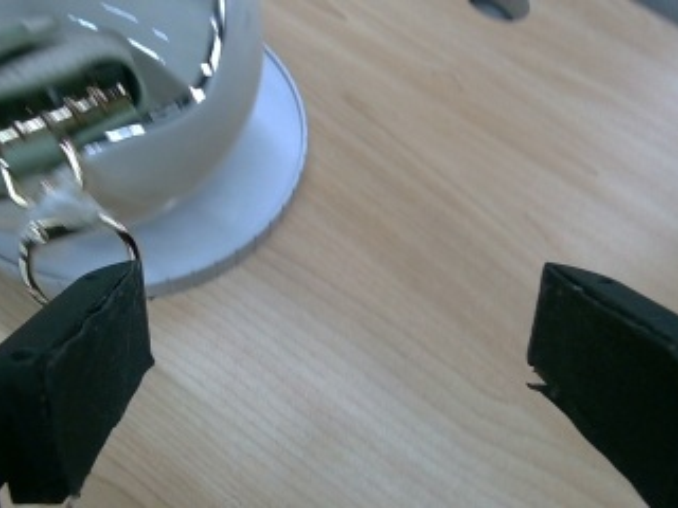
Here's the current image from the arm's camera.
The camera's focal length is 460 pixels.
Query: Please identify which of point (549, 339) and point (462, 460) is nearest the camera.
Result: point (549, 339)
Query: How much distance separates the camera from point (308, 420) (centimeters)? Just the number.
Result: 17.9
Query: Is point (18, 117) or is point (545, 473) the farther one from the camera?
Result: point (545, 473)
Query: Point (545, 445) is how far from the camera (centimeters)? Just the number.
Result: 19.9
